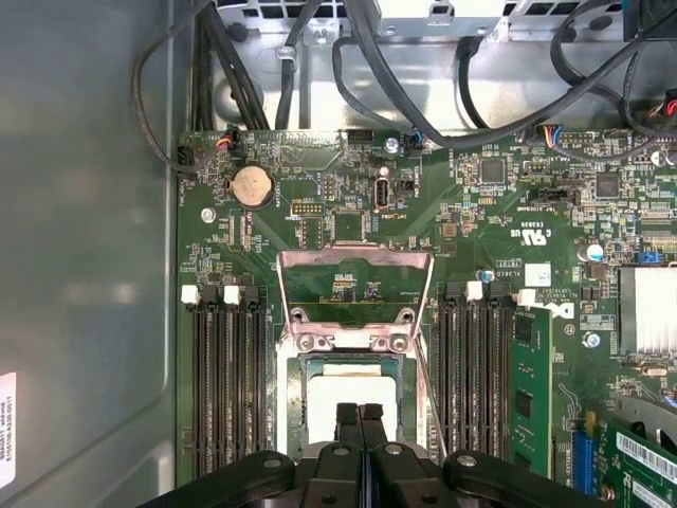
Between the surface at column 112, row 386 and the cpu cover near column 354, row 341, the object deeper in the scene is the cpu cover near column 354, row 341.
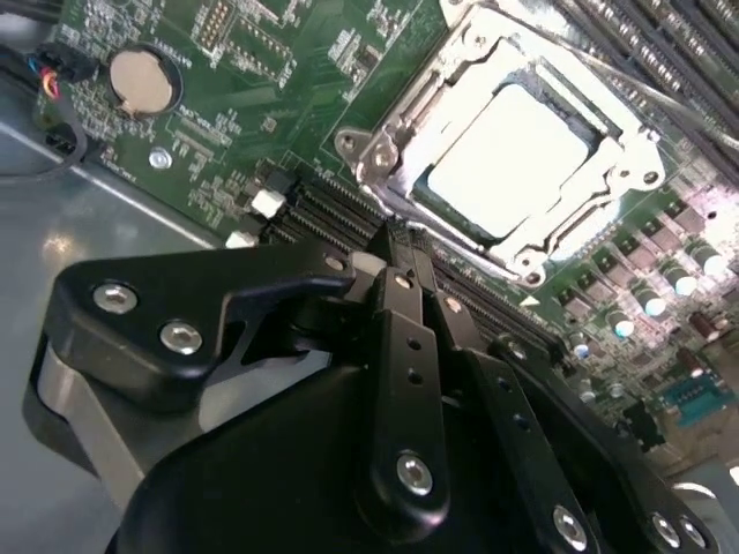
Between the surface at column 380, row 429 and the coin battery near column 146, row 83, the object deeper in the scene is the coin battery near column 146, row 83.
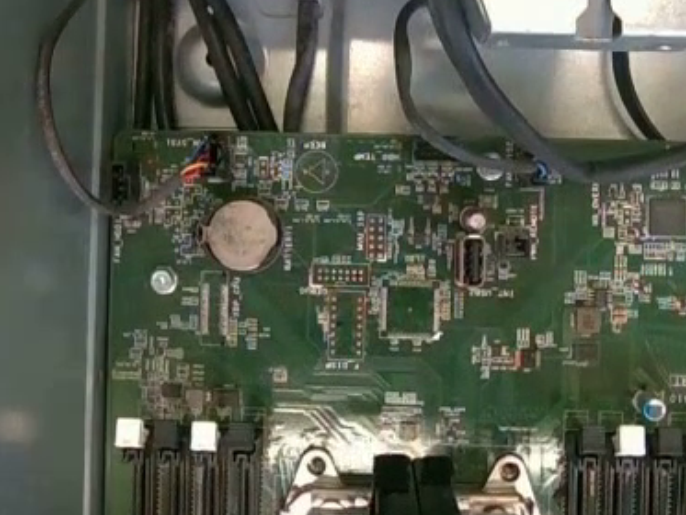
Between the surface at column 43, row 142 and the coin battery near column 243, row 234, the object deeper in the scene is the coin battery near column 243, row 234.
